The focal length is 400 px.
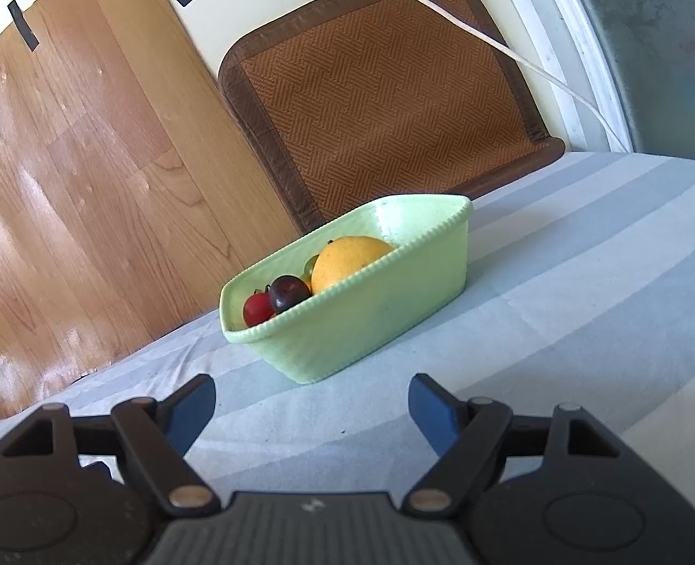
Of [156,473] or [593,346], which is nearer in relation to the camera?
[156,473]

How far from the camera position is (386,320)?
23.4cm

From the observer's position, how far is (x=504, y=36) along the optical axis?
0.473m

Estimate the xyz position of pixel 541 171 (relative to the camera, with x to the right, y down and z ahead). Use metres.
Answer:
(0.217, -0.122, 0.404)

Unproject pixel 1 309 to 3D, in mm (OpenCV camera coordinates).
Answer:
(-601, 47, 518)

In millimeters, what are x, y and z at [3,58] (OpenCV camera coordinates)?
(-519, -354, 381)

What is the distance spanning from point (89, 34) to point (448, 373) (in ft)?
1.967

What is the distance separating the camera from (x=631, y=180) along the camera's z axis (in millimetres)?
272

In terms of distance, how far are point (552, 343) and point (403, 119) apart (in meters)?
0.392

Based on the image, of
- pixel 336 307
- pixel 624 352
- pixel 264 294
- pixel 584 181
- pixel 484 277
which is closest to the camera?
pixel 624 352

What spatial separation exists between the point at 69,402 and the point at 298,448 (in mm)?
434

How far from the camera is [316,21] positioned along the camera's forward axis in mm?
423

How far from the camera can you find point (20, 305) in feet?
1.706

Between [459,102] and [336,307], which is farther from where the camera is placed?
[459,102]

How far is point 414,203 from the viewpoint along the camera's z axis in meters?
0.320

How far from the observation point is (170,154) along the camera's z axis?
48.0 centimetres

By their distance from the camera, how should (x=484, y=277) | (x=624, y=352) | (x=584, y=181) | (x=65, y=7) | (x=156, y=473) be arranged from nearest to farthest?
1. (x=156, y=473)
2. (x=624, y=352)
3. (x=484, y=277)
4. (x=584, y=181)
5. (x=65, y=7)

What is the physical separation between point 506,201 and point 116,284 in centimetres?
52.2

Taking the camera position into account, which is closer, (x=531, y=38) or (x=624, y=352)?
(x=624, y=352)

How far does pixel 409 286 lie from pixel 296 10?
411 mm

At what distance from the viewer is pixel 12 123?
0.423m

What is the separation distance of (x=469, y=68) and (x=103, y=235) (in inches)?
21.99

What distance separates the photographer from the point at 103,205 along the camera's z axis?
1.607ft
